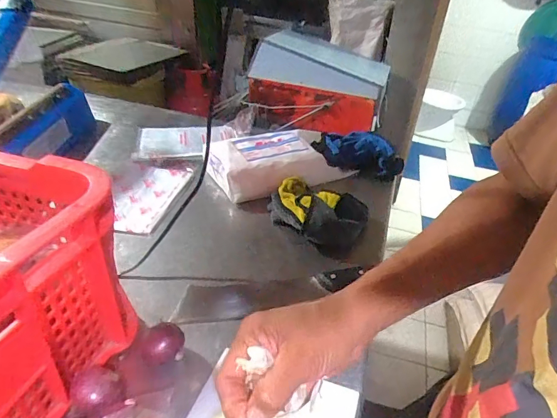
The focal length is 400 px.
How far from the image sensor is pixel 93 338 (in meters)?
0.41

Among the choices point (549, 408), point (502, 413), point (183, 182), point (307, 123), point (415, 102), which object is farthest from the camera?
point (415, 102)

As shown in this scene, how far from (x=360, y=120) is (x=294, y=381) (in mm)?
1328

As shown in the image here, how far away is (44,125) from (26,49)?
2.082ft

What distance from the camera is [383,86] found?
4.726ft

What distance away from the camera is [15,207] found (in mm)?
429

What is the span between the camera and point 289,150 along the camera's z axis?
0.73 meters

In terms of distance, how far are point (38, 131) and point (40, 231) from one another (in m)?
0.56

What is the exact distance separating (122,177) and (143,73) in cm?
140.6

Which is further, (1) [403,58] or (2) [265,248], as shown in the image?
(1) [403,58]

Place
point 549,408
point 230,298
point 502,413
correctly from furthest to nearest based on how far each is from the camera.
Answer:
point 230,298 → point 502,413 → point 549,408

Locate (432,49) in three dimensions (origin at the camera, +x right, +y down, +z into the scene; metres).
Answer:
(0.663, -0.684, 1.649)

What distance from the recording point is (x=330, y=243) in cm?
59.2

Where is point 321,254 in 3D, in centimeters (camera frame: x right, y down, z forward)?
(6.7, 6.8, 59.2)

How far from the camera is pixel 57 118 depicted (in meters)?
0.81

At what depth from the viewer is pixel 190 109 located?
7.731ft

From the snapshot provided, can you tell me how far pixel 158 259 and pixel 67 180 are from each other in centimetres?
20.5

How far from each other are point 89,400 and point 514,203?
40.7cm

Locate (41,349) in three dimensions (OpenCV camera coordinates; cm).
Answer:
(-18.9, 11.3, 33.9)

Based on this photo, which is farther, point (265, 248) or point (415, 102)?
point (415, 102)

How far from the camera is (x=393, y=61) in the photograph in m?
1.54

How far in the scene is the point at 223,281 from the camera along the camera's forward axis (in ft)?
1.75

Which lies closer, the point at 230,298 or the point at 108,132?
the point at 230,298
